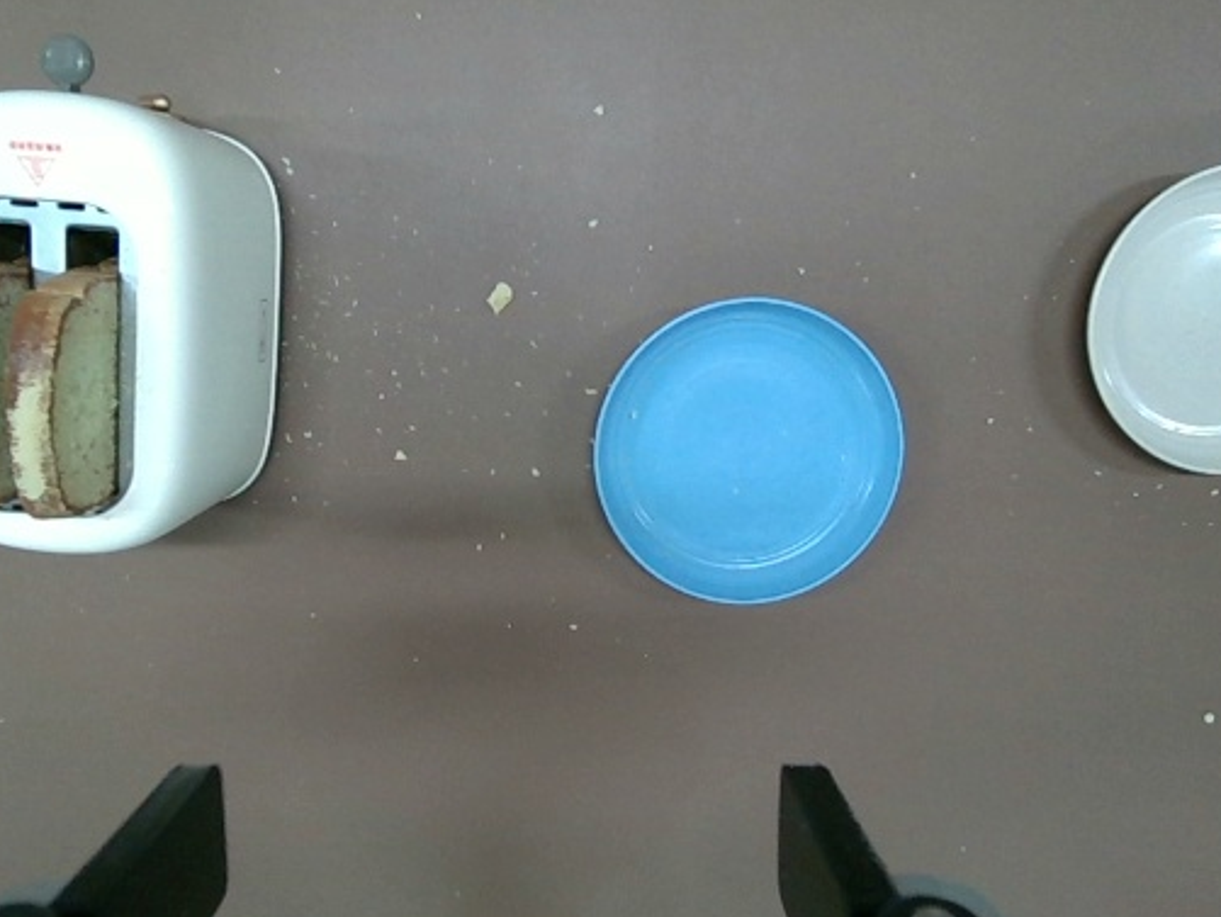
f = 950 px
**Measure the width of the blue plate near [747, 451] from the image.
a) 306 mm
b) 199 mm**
b

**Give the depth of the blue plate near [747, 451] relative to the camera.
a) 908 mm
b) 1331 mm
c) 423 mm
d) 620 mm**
d

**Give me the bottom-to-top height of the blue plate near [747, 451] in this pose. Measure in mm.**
16 mm

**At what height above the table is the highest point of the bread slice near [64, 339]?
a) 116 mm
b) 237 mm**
b

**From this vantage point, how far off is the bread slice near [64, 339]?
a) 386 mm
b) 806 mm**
a

